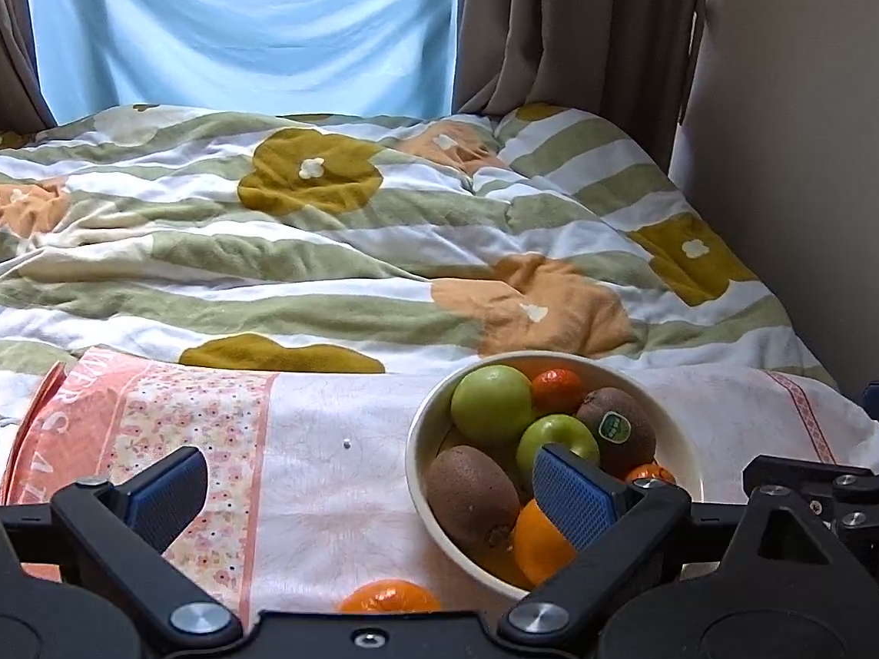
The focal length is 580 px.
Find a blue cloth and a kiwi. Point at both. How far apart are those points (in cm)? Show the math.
Blue cloth: at (261, 3), depth ≈ 130.2 cm
Kiwi: at (470, 495), depth ≈ 30.4 cm
Gap in the image plane ≈ 98.4 cm
Depth gap = 130.2 - 30.4 = 99.8 cm
Straight-line distance = sqrt(gap in the image plane^2 + depth gap^2) = sqrt(98.4^2 + 99.8^2) = 140.2 cm
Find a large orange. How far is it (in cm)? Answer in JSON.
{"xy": [380, 596], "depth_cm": 25.6}
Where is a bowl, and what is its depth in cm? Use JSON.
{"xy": [432, 422], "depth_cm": 36.5}
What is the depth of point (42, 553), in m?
0.09
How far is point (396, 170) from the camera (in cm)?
95.0
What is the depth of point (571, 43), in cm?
111.1
